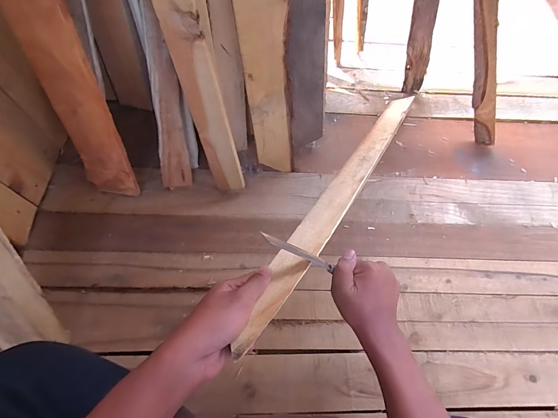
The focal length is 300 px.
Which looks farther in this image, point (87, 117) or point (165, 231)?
point (165, 231)

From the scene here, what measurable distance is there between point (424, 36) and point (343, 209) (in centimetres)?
58.7

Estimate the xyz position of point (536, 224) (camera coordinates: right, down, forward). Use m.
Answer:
(0.581, 0.035, 0.682)

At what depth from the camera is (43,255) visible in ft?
1.794

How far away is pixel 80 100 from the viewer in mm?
494

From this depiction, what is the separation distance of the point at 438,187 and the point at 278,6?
1.706ft

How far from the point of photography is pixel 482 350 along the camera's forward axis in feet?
1.792

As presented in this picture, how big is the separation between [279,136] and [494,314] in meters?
0.548

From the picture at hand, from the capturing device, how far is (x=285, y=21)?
0.510 metres

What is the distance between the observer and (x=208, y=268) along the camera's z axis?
58.2 cm

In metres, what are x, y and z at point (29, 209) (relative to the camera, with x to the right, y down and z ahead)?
(-0.475, 0.000, 0.574)

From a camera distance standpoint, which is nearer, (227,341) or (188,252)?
(227,341)

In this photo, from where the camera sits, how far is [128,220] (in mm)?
611

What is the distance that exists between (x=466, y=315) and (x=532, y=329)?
12.3cm

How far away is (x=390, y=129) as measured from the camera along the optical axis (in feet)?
2.183

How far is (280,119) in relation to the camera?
2.033ft

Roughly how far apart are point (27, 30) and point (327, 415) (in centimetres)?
73.5

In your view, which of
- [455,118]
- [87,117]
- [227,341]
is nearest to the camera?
[227,341]

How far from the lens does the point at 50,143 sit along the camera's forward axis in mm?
643

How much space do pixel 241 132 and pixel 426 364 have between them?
0.589 metres

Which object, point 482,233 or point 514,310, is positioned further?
point 482,233

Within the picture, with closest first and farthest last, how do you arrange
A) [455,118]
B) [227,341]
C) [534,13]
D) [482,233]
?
[227,341] < [482,233] < [455,118] < [534,13]

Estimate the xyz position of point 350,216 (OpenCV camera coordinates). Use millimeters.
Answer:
(155, 16, 657)
